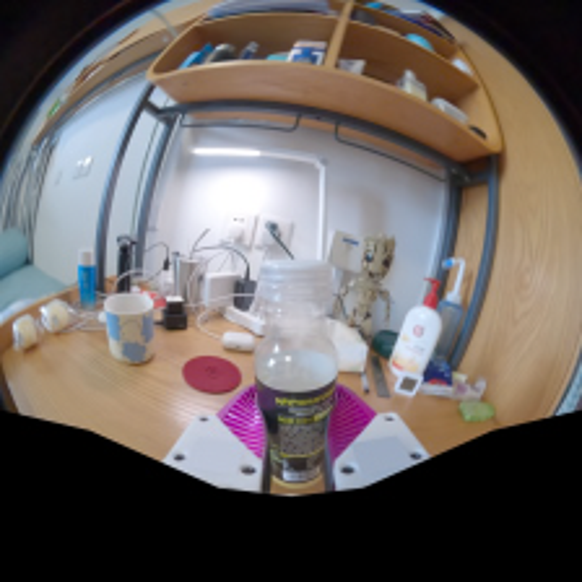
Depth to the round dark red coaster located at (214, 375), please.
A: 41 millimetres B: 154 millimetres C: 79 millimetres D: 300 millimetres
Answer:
D
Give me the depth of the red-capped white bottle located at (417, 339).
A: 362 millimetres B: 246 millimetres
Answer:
A
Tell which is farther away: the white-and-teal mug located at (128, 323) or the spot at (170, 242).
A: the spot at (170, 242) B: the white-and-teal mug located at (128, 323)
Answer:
A
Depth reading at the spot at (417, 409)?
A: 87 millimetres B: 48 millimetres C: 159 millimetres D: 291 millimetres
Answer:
D
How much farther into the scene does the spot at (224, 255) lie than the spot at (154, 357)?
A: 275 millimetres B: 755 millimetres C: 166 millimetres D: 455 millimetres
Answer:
A
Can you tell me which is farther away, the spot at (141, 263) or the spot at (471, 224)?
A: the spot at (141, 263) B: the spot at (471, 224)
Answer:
A
